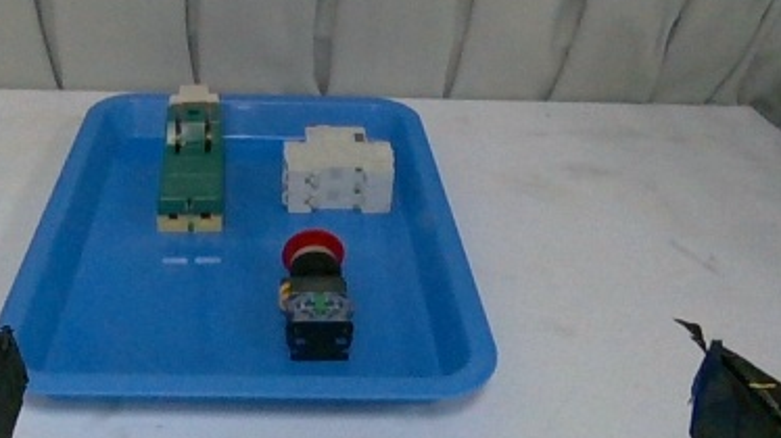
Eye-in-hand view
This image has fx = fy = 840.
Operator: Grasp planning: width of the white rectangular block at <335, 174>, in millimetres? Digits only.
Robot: 75
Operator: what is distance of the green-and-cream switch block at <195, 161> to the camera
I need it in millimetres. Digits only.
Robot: 591
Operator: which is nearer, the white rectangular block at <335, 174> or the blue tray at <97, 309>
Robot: blue tray
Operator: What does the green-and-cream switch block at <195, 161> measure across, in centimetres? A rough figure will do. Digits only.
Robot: 4
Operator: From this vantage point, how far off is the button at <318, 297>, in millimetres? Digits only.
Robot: 461
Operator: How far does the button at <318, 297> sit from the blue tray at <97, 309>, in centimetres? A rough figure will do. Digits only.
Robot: 13
